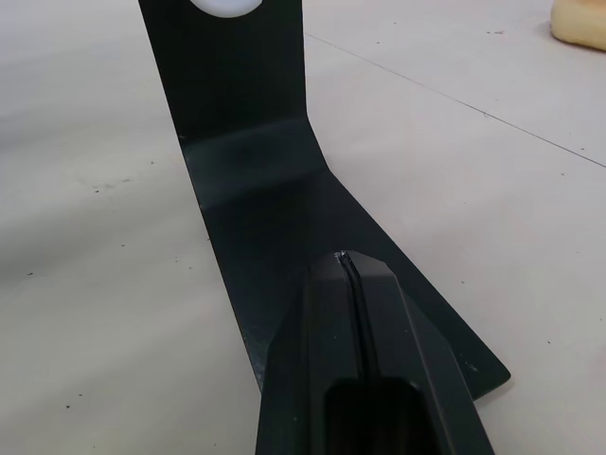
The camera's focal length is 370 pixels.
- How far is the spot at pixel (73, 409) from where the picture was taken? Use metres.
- Roughly 0.086 meters.
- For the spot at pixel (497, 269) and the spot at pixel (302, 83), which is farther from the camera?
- The spot at pixel (302, 83).
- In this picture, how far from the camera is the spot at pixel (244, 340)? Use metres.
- Roughly 0.097 meters.
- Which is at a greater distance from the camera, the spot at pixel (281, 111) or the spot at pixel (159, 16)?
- The spot at pixel (281, 111).
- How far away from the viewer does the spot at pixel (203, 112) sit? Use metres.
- Roughly 0.132 meters.
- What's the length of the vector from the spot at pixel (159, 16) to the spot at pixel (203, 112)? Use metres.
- Roughly 0.034 meters.
